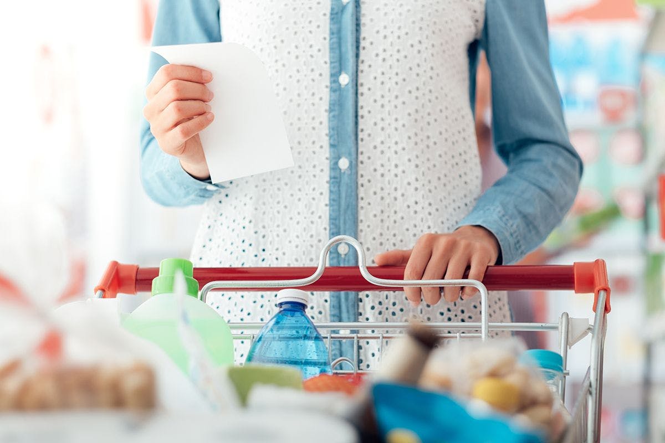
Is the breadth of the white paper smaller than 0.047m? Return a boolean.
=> False
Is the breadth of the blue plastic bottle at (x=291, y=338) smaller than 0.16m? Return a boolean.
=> True
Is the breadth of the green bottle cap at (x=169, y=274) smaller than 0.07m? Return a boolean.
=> True
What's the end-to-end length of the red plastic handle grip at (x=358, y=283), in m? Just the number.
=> 0.49
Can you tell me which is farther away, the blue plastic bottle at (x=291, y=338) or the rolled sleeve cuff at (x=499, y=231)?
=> rolled sleeve cuff
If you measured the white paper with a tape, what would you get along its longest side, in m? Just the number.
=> 0.14
